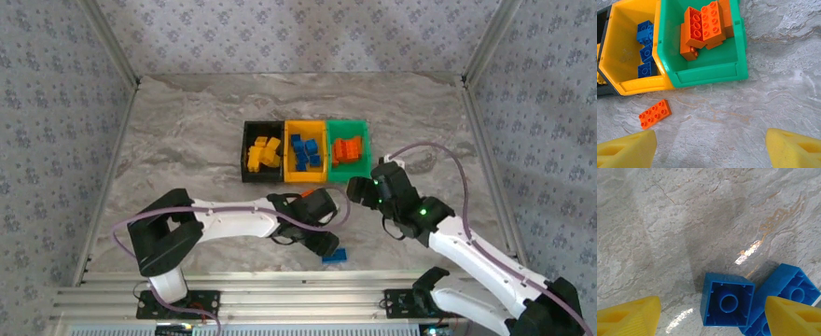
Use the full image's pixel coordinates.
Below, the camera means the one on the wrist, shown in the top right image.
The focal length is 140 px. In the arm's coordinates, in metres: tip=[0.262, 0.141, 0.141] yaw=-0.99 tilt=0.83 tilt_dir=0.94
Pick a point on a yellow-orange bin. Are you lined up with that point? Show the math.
Yellow-orange bin: pixel (635, 86)
Spot straight below the gripper: (740, 131)
Offset right in the picture ≈ -0.174 m
Offset up in the picture ≈ 0.081 m
Picture right, in the arm's axes = (cos(yaw), sin(yaw)) = (cos(-0.99), sin(-0.99)) = (0.549, -0.836)
Picture up, in the arm's axes = (-sin(yaw), cos(yaw)) = (0.836, 0.549)
Move = offset right × picture right + offset up × picture up = -0.174 × (0.549, -0.836) + 0.081 × (0.836, 0.549) = (-0.028, 0.190) m
Target = tip + move = (0.262, 0.141) + (-0.028, 0.190) = (0.234, 0.331) m
Distance to move = √((-0.028)² + 0.190²) = 0.192 m
Lined up (within 0.02 m)? 0.192 ≥ 0.02, so no
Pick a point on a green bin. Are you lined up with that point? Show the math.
Green bin: pixel (709, 74)
Spot straight below the gripper: (740, 131)
Offset right in the picture ≈ -0.032 m
Offset up in the picture ≈ 0.082 m
Picture right, in the arm's axes = (cos(yaw), sin(yaw)) = (cos(-0.99), sin(-0.99)) = (0.549, -0.836)
Picture up, in the arm's axes = (-sin(yaw), cos(yaw)) = (0.836, 0.549)
Move = offset right × picture right + offset up × picture up = -0.032 × (0.549, -0.836) + 0.082 × (0.836, 0.549) = (0.051, 0.072) m
Target = tip + move = (0.262, 0.141) + (0.051, 0.072) = (0.313, 0.213) m
Distance to move = √(0.051² + 0.072²) = 0.088 m
Lined up (within 0.02 m)? 0.088 ≥ 0.02, so no
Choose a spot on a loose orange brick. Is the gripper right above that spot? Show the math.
Loose orange brick: pixel (655, 113)
Spot straight below the gripper: (740, 131)
Offset right in the picture ≈ -0.151 m
Offset up in the picture ≈ 0.033 m
Picture right, in the arm's axes = (cos(yaw), sin(yaw)) = (cos(-0.99), sin(-0.99)) = (0.549, -0.836)
Picture up, in the arm's axes = (-sin(yaw), cos(yaw)) = (0.836, 0.549)
Move = offset right × picture right + offset up × picture up = -0.151 × (0.549, -0.836) + 0.033 × (0.836, 0.549) = (-0.055, 0.144) m
Target = tip + move = (0.262, 0.141) + (-0.055, 0.144) = (0.207, 0.285) m
Distance to move = √((-0.055)² + 0.144²) = 0.154 m
Lined up (within 0.02 m)? 0.154 ≥ 0.02, so no
